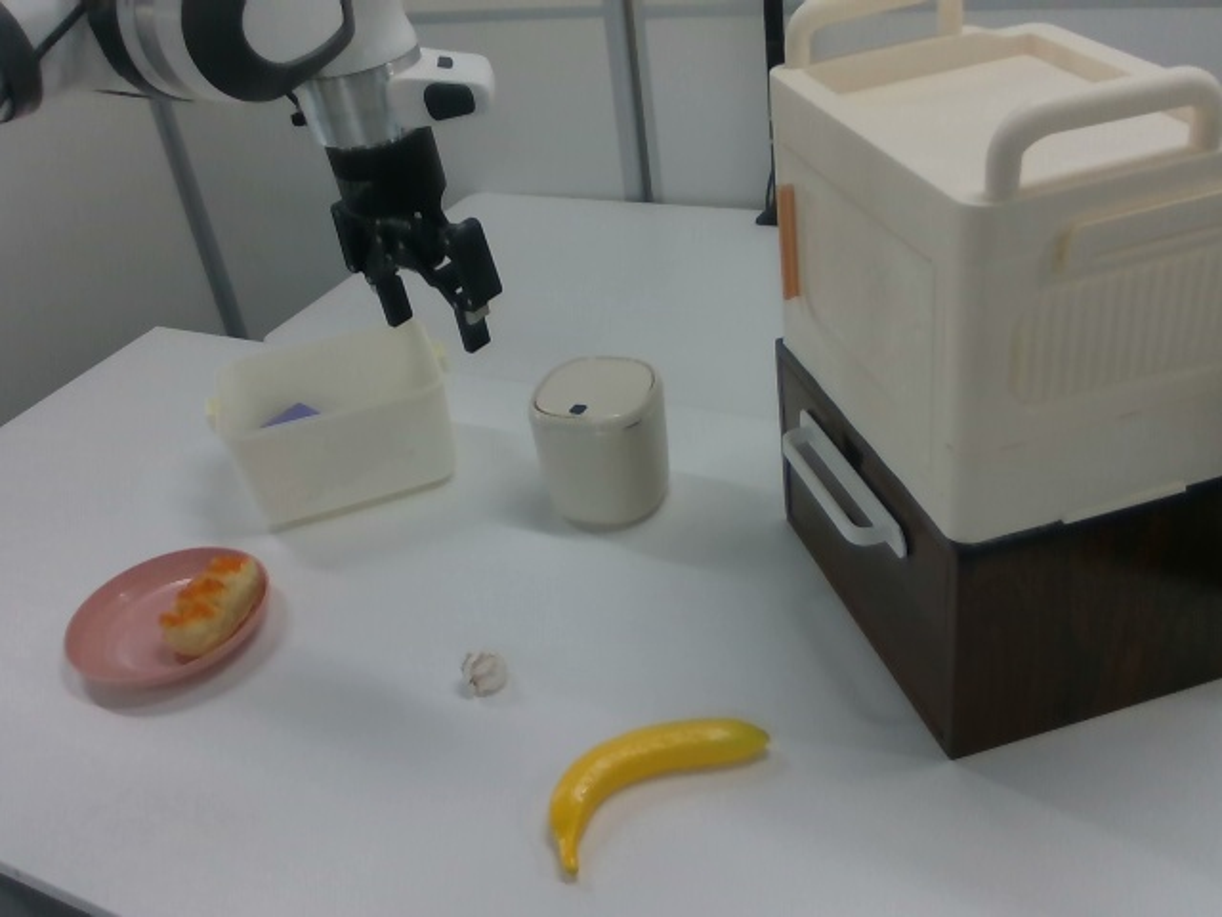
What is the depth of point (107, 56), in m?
0.70
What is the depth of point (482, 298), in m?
0.83
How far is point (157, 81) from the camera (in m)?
0.70
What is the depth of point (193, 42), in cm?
65.1
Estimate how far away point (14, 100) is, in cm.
67.6
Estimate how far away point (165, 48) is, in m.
0.67
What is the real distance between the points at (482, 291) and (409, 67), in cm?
15.8
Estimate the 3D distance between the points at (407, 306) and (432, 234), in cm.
12.2
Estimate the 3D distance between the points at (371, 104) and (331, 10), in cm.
7.5
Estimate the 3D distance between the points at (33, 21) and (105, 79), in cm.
5.3
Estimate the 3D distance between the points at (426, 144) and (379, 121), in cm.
4.6
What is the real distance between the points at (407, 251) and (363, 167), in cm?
7.0
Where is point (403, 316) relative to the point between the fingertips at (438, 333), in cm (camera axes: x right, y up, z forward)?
-3.1, 1.6, 2.5
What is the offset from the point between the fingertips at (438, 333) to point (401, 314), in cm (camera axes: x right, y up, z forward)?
-3.2, 1.8, 2.3
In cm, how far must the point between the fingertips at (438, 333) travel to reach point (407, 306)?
4.5
